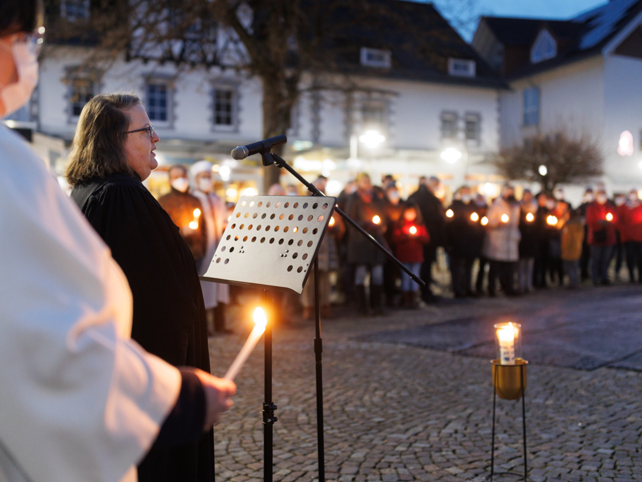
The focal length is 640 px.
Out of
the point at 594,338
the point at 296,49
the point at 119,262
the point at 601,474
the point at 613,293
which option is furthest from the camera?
the point at 296,49

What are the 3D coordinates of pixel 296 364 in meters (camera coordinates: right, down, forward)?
(-0.24, 1.21, 6.27)

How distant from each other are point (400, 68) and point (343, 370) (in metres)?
25.3

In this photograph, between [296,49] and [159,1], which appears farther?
[296,49]

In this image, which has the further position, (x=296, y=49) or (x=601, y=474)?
(x=296, y=49)

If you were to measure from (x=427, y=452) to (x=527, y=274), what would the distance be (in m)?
8.83

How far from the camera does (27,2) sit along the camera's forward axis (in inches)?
46.9

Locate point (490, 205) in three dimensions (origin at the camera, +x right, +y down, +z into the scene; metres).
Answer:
(3.12, -0.64, 11.77)

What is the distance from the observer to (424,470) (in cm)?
368

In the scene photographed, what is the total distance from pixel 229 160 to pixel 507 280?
53.8ft

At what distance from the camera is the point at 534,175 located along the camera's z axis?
83.5ft

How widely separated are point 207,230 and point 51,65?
18873 mm

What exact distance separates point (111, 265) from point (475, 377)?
505cm

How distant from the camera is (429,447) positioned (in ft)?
13.2

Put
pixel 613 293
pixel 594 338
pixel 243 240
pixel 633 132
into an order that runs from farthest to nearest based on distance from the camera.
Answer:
pixel 633 132
pixel 613 293
pixel 594 338
pixel 243 240

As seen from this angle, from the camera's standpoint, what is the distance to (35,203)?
1035 millimetres

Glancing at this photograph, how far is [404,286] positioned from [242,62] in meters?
9.09

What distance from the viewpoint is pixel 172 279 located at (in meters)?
2.20

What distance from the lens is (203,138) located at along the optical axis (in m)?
26.0

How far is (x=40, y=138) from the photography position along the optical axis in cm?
1853

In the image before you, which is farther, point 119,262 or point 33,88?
point 119,262

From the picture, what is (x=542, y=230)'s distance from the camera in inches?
498

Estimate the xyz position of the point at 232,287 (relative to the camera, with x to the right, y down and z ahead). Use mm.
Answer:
(-1353, 720, 9859)
